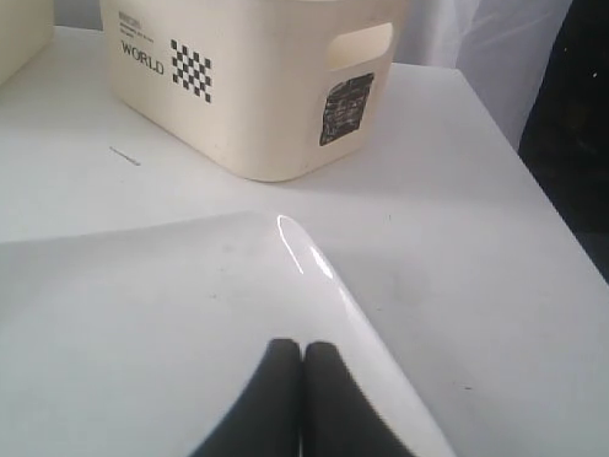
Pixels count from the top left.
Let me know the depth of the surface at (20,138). about 491 mm
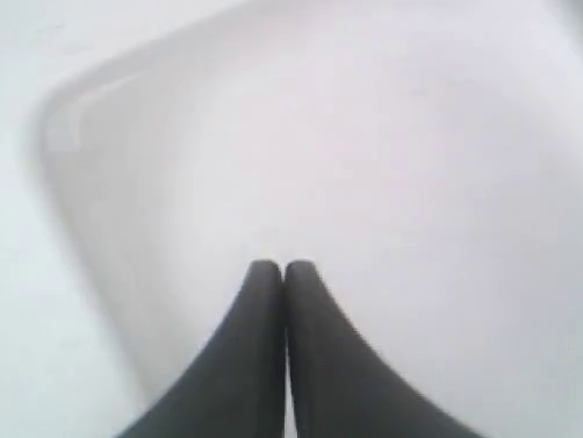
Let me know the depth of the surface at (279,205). about 255 mm
